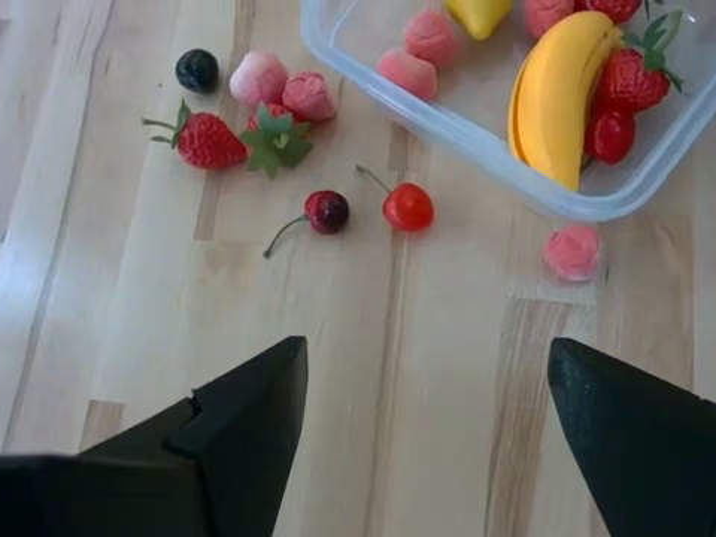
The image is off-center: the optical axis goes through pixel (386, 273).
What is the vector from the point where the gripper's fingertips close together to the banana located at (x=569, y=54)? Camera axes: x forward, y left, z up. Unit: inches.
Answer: (4.5, -3.0, 4.8)
